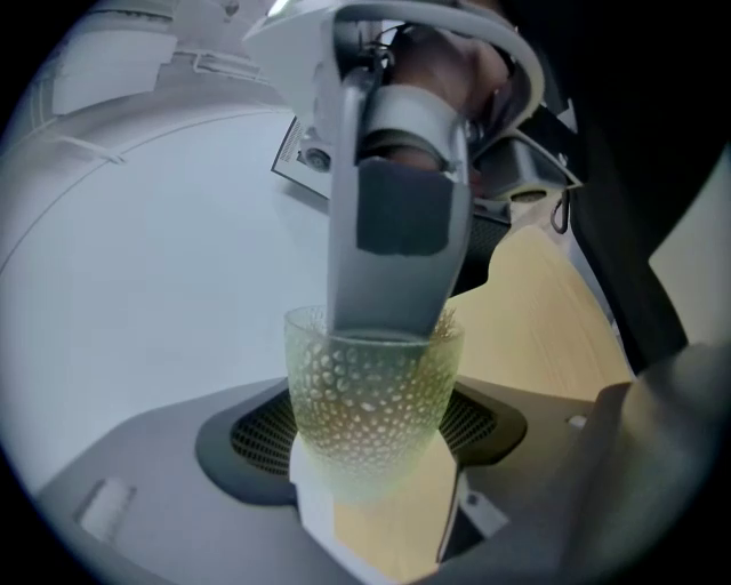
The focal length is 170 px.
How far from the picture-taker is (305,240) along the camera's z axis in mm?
743

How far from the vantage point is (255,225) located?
60.2 centimetres

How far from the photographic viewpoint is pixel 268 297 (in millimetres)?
511

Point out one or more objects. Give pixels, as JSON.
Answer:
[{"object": "partly hidden framed wall plate", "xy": [303, 154]}]

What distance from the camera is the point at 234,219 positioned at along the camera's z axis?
54.9 cm

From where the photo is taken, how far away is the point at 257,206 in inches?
25.72

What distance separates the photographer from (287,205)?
2.561ft

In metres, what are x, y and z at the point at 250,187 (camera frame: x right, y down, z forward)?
(-0.558, -0.509, 0.676)

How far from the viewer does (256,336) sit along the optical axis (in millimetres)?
430

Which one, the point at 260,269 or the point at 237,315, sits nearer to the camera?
the point at 237,315

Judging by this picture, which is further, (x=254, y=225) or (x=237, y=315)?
(x=254, y=225)

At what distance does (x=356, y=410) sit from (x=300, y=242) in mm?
760

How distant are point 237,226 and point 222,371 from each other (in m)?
0.514

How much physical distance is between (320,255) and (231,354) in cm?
53.0

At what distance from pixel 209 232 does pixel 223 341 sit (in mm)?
388

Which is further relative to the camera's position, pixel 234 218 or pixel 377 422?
pixel 234 218

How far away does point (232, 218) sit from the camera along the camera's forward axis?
545 millimetres

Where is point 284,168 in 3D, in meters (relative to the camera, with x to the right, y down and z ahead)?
(-0.383, -0.592, 0.677)
